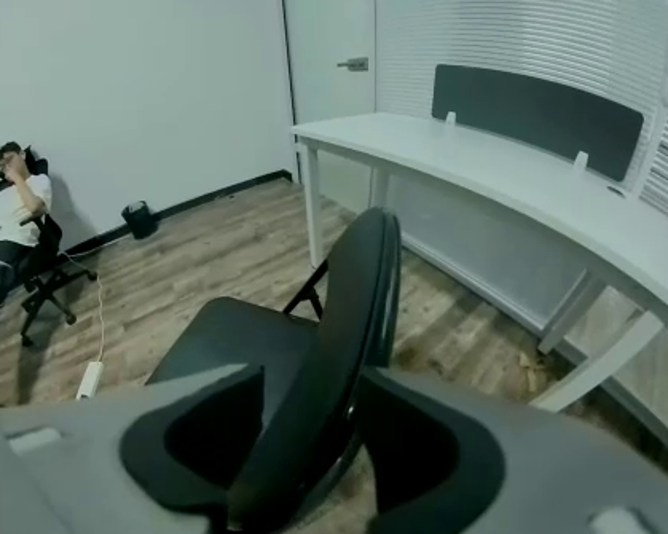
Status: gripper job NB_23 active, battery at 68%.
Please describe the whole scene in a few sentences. This is an office room with pale walls, a wood-look floor and a white desk with a dark divider panel along the right side. A black chair stands in the middle, and a person in a white top sits in an office chair at the far left with a hand to their face. A small dark bin stands by the wall, and a white power strip lies on the floor.
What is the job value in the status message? NB_23
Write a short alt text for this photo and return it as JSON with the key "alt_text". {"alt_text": "A black chair in front of a white desk in an office, with a person seated at the left edge"}
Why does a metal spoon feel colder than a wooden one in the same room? Metal conducts heat away from your hand faster than wood does.
Is it point <91, 200> or point <510, 107> that's closer to the camera? Of point <91, 200> and point <510, 107>, the lower depth value goes to point <510, 107>.
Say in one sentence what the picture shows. The picture shows an office seen past a gripper, with a black chair, a white desk by window blinds and a seated person on the left.
Depth reading at the white desk at <514, 187>? The distance between the camera and the white desk at <514, 187> comes out to 0.43 m.
Point <238, 99> or point <455, 235>, which one's closer? Comparing point <455, 235> with point <238, 99>, the nearer to the camera is point <455, 235>.
